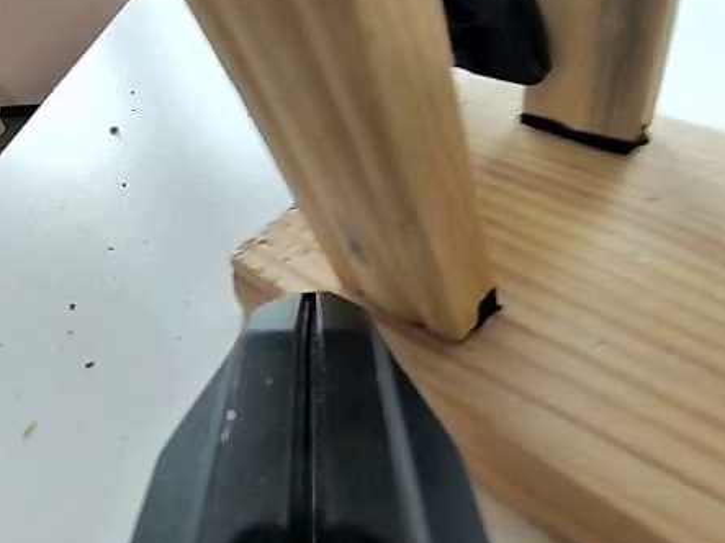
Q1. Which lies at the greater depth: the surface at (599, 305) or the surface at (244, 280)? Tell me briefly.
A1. The surface at (244, 280) is further away.

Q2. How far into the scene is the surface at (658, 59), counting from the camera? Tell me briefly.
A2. Around 151 millimeters.

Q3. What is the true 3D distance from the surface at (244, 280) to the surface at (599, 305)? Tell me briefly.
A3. They're about 94 millimeters apart.

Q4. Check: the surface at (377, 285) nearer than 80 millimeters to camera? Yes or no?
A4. no

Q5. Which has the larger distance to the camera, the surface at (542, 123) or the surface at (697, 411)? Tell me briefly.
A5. It's the surface at (542, 123).

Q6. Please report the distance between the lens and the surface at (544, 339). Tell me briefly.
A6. Estimated at 115 millimeters.

